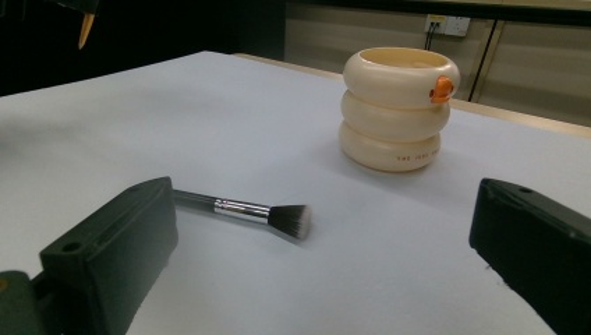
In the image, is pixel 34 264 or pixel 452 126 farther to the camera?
pixel 452 126

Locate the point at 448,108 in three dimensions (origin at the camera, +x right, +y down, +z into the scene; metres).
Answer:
(0.137, -0.052, 0.270)

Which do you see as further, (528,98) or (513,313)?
(528,98)

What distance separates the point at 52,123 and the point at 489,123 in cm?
56.2

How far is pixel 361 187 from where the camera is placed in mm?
273

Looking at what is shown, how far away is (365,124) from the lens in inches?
10.88

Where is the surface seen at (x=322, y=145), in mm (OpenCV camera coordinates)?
(31, -23, 338)

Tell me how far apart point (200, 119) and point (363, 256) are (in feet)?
0.923

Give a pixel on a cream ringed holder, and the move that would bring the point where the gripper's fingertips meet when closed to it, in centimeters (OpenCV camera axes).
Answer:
(396, 102), offset (7.5, -5.9, 13.8)

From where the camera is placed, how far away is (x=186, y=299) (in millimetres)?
181

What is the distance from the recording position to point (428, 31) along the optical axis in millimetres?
1363

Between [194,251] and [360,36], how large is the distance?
1592mm

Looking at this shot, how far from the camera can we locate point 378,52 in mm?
306

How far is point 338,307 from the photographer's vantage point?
0.177 metres

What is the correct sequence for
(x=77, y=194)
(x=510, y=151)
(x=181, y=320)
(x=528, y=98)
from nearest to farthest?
(x=181, y=320) < (x=77, y=194) < (x=510, y=151) < (x=528, y=98)

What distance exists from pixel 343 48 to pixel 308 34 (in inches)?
9.18

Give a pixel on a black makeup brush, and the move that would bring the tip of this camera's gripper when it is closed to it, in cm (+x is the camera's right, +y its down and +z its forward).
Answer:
(244,208), offset (-4.8, 2.6, 12.1)

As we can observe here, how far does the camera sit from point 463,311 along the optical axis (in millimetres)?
175

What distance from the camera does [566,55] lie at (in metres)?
1.153
